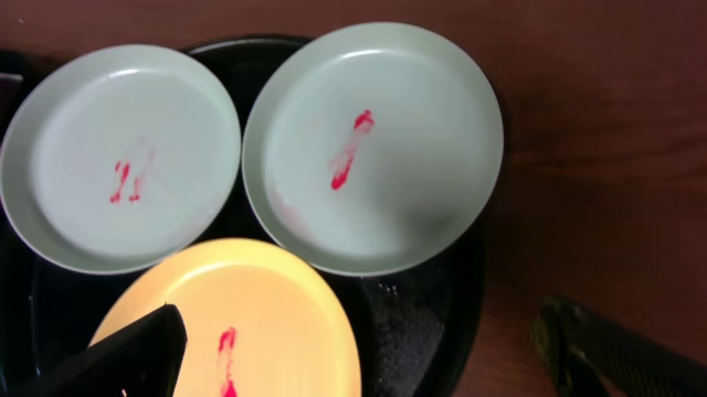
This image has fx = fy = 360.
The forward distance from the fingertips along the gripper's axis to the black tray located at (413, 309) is 4.6 inches.
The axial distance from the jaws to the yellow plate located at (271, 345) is 3.8 inches.
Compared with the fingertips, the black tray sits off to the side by 1.6 inches to the right.
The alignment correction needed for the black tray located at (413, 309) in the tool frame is 1.6 inches to the right and 3.8 inches down.
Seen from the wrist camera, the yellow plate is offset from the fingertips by 2.0 inches to the left.
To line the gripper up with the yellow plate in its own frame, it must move 4.4 inches down.
